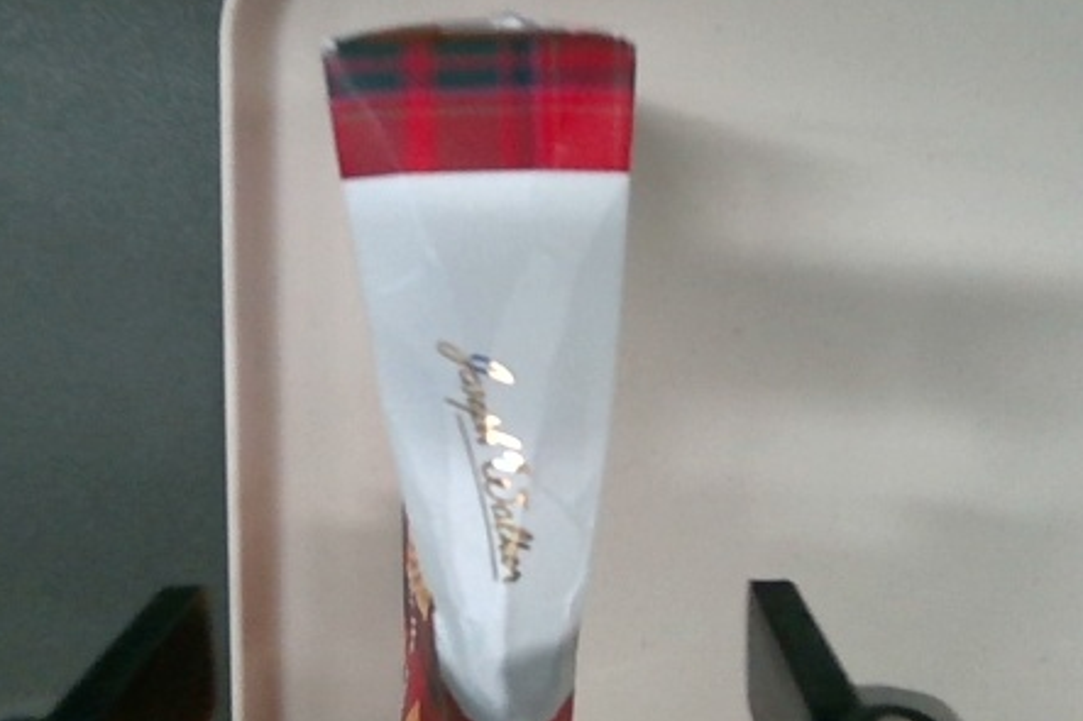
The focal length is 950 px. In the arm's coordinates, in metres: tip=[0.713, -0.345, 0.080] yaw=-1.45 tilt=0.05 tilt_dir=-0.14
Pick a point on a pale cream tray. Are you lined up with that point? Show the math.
Pale cream tray: at (927, 306)
Going straight down, the gripper lands at: (471, 594)
Offset right in the image ≈ 0.106 m
Offset up in the image ≈ 0.040 m
Image right, in the arm's axes = (cos(yaw), sin(yaw)) = (cos(-1.45), sin(-1.45)) = (0.121, -0.993)
Image up, in the arm's axes = (-sin(yaw), cos(yaw)) = (0.993, 0.121)
Move = offset right × image right + offset up × image up = 0.106 × (0.121, -0.993) + 0.040 × (0.993, 0.121) = (0.053, -0.100) m
Goal = tip + move = (0.713, -0.345) + (0.053, -0.100) = (0.766, -0.445) m
Length of the move = √(0.053² + (-0.100)²) = 0.113 m
Lined up (within 0.02 m)? 0.113 ≥ 0.02, so no
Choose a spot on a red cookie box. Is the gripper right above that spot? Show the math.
Red cookie box: at (482, 370)
Going straight down, the gripper lands at: (471, 594)
Offset right in the image ≈ 0.004 m
Offset up in the image ≈ 0.048 m
Image right, in the arm's axes = (cos(yaw), sin(yaw)) = (cos(-1.45), sin(-1.45)) = (0.121, -0.993)
Image up, in the arm's axes = (-sin(yaw), cos(yaw)) = (0.993, 0.121)
Move = offset right × image right + offset up × image up = 0.004 × (0.121, -0.993) + 0.048 × (0.993, 0.121) = (0.048, 0.002) m
Goal = tip + move = (0.713, -0.345) + (0.048, 0.002) = (0.761, -0.343) m
Length of the move = √(0.048² + 0.002²) = 0.048 m
Lined up (within 0.02 m)? 0.048 ≥ 0.02, so no
